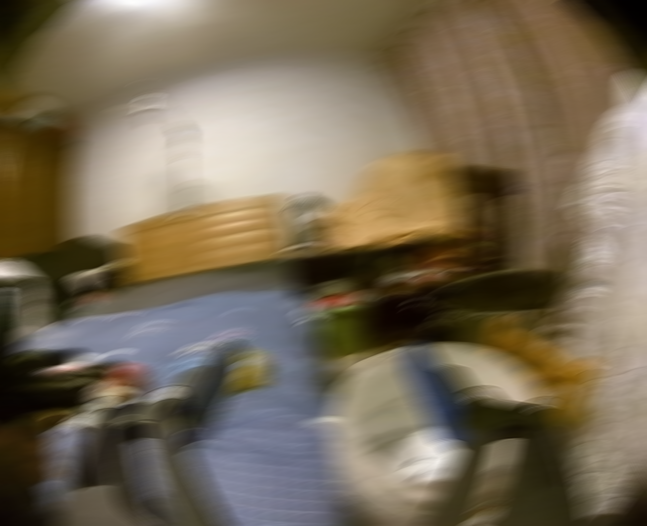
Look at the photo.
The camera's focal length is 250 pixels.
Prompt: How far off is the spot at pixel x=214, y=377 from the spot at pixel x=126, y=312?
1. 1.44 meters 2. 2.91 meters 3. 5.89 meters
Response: 1

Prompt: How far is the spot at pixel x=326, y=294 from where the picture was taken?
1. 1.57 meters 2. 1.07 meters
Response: 1

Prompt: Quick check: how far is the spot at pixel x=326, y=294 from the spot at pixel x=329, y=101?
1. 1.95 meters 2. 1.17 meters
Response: 1

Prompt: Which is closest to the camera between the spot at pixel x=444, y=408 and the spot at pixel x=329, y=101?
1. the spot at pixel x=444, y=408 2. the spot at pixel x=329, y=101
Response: 1

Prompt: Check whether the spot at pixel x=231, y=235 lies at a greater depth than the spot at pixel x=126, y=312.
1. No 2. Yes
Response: 2

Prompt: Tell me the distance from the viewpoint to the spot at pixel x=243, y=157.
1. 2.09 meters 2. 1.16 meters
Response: 1

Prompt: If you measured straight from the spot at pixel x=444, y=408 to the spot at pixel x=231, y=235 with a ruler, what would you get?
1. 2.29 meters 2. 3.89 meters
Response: 1

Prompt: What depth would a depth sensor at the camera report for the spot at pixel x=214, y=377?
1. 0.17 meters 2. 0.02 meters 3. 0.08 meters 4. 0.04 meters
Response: 3

